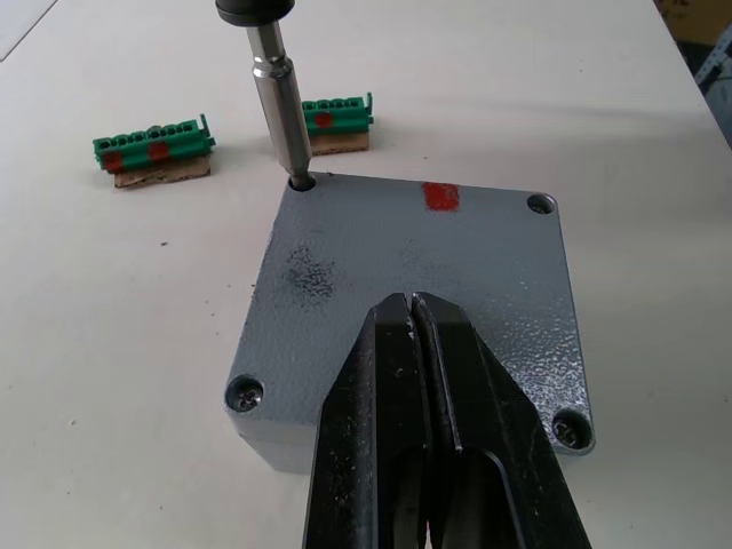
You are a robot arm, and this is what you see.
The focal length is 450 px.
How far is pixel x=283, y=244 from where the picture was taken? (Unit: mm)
117
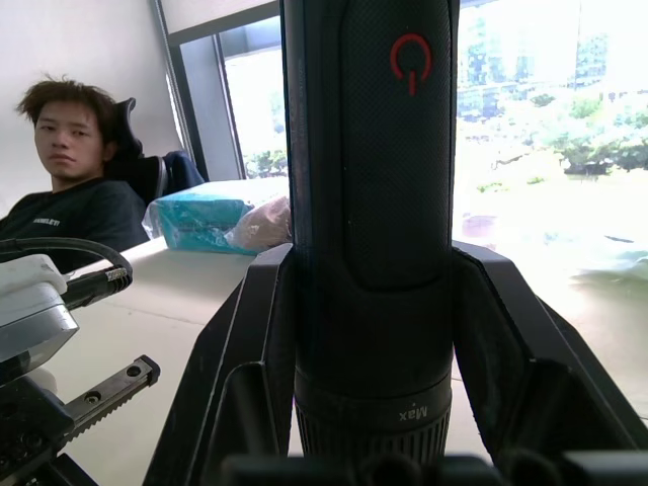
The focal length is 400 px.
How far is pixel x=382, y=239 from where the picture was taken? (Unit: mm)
76
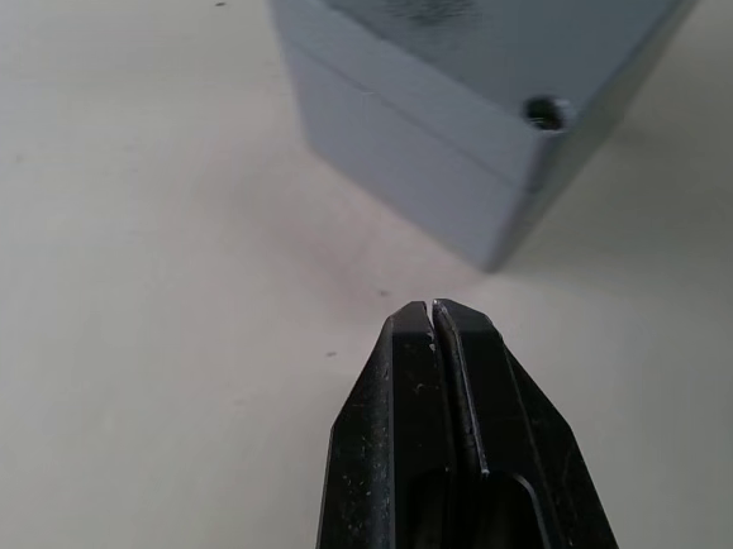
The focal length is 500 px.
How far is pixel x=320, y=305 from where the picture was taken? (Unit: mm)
127
